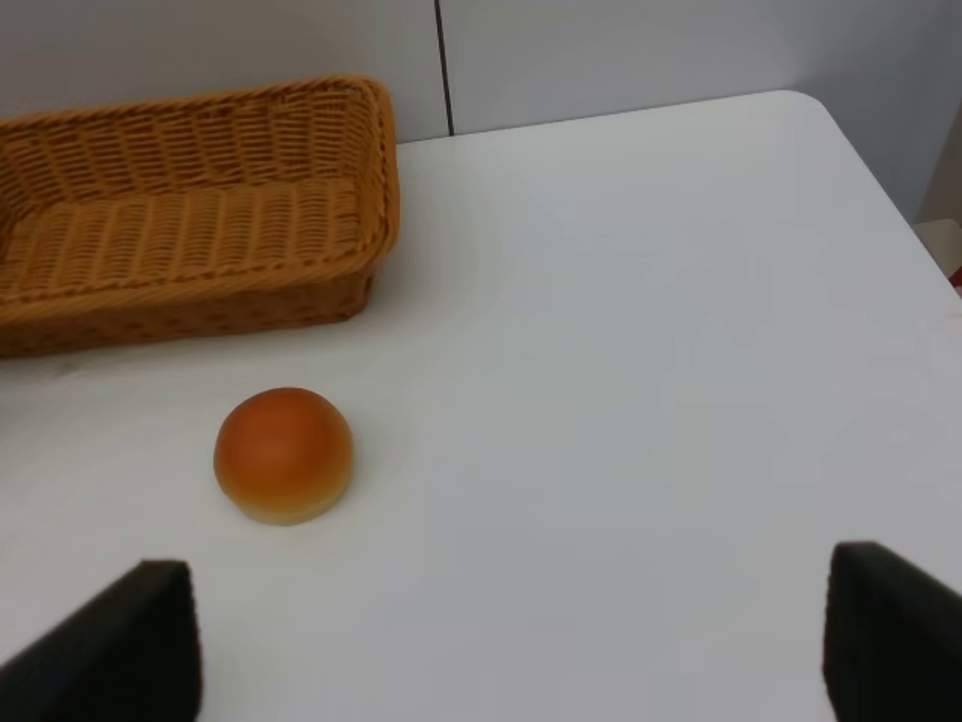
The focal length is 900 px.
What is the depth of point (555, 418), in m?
0.479
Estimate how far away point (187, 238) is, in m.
0.594
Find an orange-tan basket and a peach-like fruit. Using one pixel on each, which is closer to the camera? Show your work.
Orange-tan basket: at (181, 294), depth ≈ 47.6 cm
Peach-like fruit: at (283, 455), depth ≈ 42.2 cm
Depths: 42.2 < 47.6
Answer: peach-like fruit
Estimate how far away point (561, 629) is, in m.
0.398
